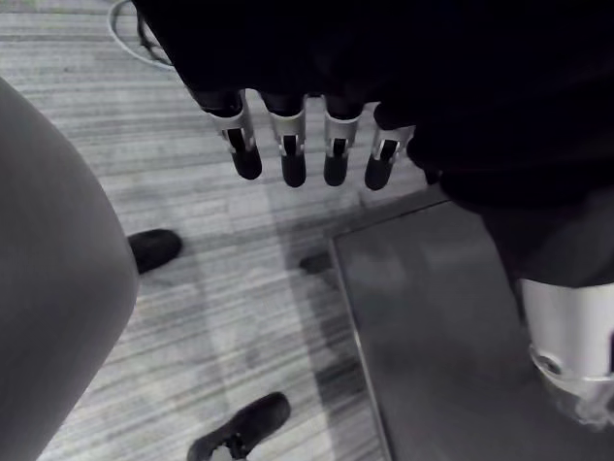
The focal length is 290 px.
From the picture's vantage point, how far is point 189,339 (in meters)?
0.589

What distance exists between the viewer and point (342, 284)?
45.4cm

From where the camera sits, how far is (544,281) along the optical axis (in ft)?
0.227

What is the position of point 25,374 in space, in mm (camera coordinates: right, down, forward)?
(-128, 65, 134)

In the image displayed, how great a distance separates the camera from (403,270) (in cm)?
31.7

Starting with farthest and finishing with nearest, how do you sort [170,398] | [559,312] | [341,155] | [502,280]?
[170,398] → [502,280] → [341,155] → [559,312]

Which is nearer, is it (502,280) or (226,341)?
(502,280)

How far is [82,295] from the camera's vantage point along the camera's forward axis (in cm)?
17.0

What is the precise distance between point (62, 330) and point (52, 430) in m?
0.064

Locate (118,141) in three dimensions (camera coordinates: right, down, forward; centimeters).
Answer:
(-38.0, -18.0, 61.2)

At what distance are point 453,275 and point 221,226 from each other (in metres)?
0.506

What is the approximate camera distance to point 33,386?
5.45 inches

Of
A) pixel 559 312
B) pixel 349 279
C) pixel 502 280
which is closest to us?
pixel 559 312

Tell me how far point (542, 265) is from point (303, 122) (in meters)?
0.113

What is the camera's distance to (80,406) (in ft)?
1.721

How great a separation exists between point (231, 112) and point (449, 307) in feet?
0.833

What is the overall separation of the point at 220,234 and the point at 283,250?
14.5 centimetres

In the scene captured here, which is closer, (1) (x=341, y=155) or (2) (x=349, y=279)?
(1) (x=341, y=155)

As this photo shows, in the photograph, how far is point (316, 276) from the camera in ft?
2.297

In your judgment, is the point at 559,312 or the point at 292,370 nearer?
the point at 559,312

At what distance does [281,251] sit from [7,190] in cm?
55.9

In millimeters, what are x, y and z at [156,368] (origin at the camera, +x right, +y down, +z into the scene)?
(-288, 264, 564)

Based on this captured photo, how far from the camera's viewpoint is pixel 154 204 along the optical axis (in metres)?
0.613
